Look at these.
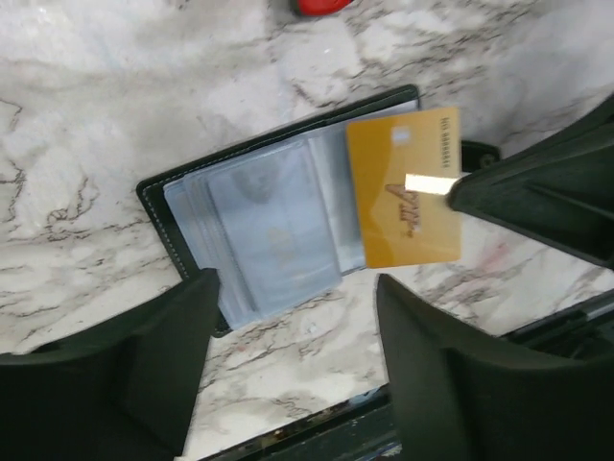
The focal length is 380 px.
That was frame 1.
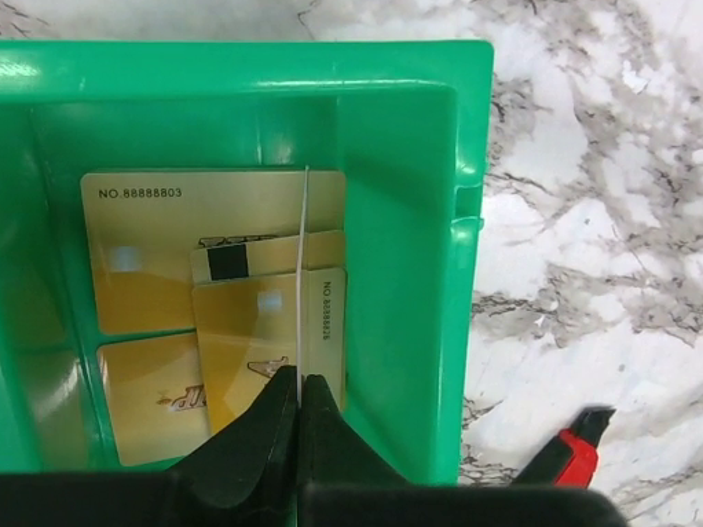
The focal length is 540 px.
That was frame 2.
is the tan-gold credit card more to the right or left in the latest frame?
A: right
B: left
B: left
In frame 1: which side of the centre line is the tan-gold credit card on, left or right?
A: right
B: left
A: right
